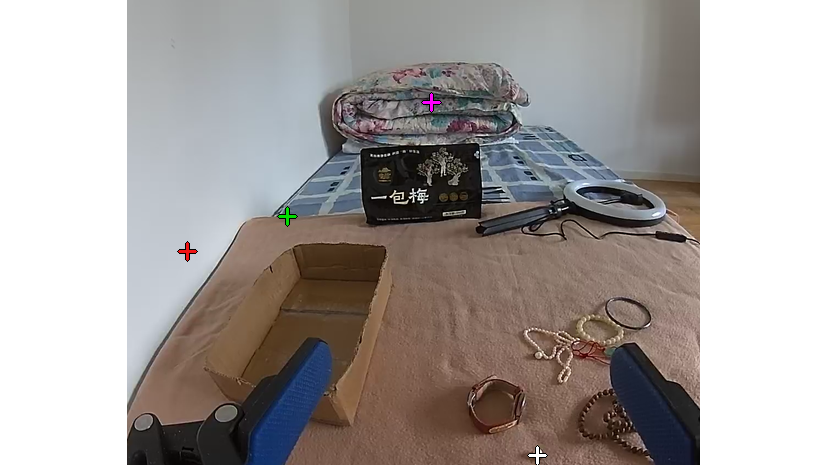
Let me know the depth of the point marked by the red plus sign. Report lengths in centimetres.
Roughly 52.1 centimetres.
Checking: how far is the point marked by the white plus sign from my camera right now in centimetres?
Close to 24.1 centimetres.
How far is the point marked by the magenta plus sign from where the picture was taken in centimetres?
It's roughly 121.9 centimetres from the lens.
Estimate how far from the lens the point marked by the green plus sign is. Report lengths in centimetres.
Depth: 74.6 centimetres.
